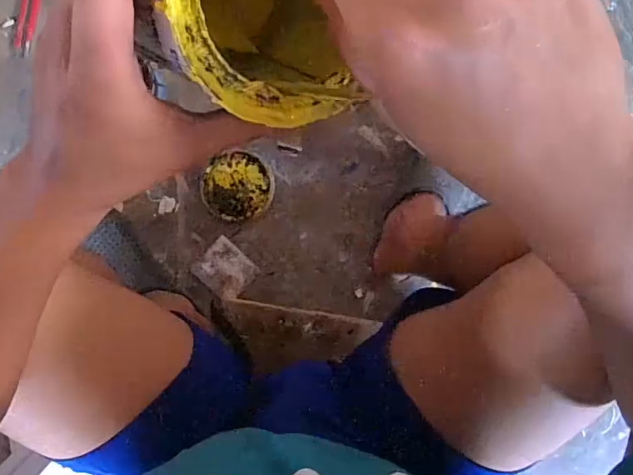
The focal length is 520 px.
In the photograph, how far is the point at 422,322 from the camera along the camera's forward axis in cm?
45.3

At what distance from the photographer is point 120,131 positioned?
0.653 ft

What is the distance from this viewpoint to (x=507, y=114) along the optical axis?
14.4 centimetres

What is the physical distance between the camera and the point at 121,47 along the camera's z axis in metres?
0.167

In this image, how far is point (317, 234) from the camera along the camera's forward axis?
0.738 m

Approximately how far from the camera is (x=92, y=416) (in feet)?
1.242

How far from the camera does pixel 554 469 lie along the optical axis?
0.842 m
